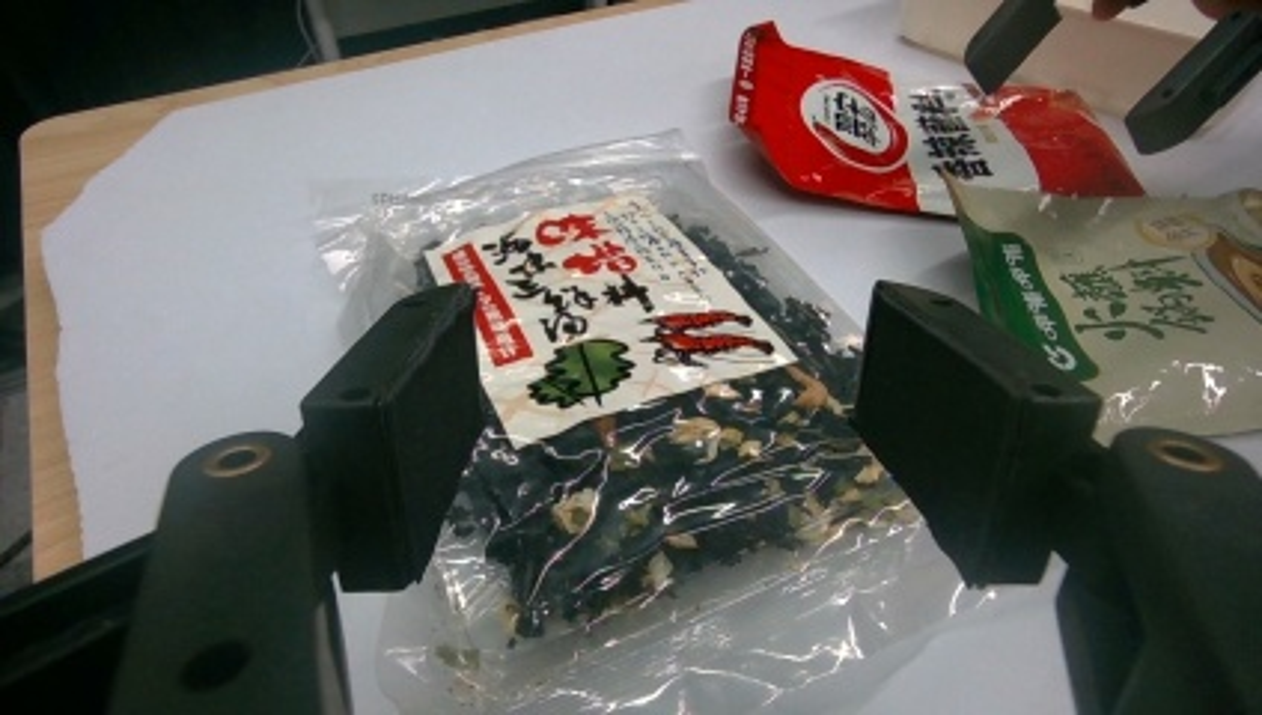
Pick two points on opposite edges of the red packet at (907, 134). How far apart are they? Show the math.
Actual size ≈ 20.4 cm
Edges: (734, 96), (1138, 186)
Size in pixels = √((1138 − 734)² + (186 − 96)²) = 414 px
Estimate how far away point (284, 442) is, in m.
0.079
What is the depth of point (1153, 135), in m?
0.209
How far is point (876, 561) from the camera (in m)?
0.179
